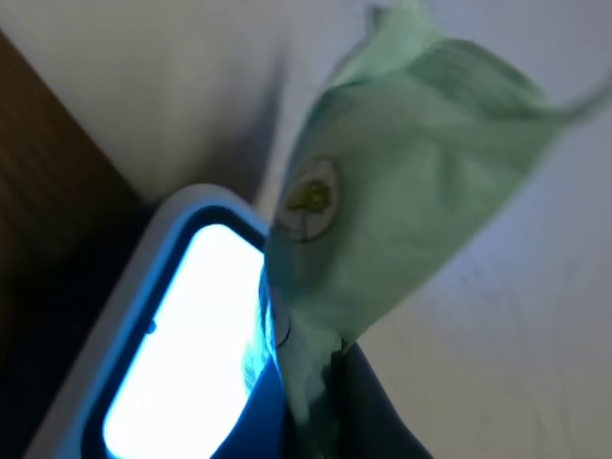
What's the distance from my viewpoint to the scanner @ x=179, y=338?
12.4cm
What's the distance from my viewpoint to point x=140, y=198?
22.5cm
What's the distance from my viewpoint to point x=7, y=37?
18.4cm
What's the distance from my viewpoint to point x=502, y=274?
21.0cm
